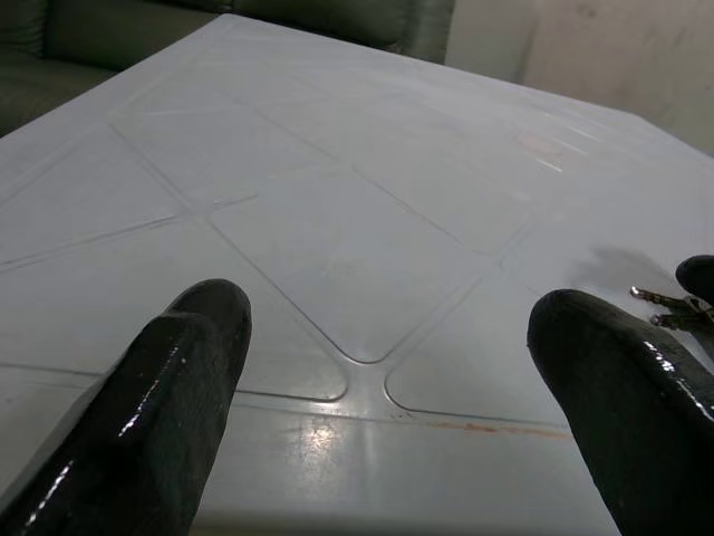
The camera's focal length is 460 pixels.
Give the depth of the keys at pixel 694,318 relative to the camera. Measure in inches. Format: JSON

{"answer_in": 8.8}

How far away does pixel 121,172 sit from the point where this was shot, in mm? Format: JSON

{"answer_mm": 210}

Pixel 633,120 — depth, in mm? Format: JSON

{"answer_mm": 722}

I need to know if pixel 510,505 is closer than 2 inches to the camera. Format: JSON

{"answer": false}

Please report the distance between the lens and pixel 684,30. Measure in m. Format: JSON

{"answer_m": 1.035}

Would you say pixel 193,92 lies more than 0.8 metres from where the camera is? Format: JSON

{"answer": false}

